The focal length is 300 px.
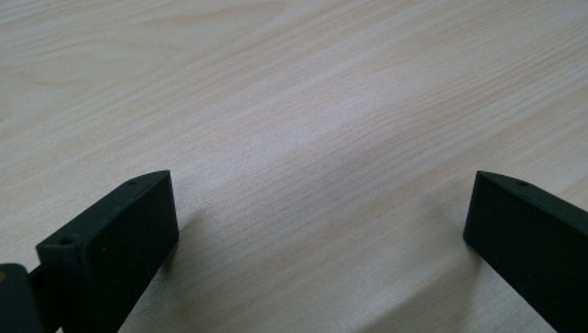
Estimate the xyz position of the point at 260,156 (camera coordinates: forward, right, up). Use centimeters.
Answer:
(13.9, -1.6, 0.5)

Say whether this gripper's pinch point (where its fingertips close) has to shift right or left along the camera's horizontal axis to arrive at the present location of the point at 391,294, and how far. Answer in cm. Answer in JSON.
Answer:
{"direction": "right", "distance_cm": 2.8}

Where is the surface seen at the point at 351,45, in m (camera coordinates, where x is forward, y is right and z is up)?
(0.170, 0.032, 0.069)

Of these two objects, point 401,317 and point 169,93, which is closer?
point 401,317

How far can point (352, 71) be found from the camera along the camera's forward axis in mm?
162

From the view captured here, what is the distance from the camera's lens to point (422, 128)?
146 millimetres

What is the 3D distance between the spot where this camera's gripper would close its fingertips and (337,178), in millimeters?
24

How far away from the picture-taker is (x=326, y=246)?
123mm

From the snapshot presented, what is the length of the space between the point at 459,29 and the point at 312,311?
0.575ft

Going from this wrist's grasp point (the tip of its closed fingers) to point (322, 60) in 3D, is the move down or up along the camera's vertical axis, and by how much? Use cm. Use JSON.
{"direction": "up", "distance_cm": 6.6}

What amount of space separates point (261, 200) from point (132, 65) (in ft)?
0.345

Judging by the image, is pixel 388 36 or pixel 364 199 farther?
pixel 388 36

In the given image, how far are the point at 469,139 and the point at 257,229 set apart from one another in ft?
0.355

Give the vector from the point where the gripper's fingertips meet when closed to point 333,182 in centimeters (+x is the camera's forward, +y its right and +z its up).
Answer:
(2.1, 0.8, 0.0)

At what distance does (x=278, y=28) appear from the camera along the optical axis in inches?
6.90

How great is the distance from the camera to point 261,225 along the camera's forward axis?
4.95 inches

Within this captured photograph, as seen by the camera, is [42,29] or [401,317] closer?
[401,317]

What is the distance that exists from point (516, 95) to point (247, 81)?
0.460 ft

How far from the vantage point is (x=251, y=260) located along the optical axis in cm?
12.0

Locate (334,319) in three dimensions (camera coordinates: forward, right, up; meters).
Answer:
(0.112, 0.015, -0.057)

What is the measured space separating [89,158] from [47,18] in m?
0.108

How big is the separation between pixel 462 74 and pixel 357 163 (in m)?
0.081

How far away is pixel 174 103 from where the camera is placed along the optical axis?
0.151m

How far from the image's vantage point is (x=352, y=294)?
0.116 meters

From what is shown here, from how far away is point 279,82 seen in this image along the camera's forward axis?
0.517 ft
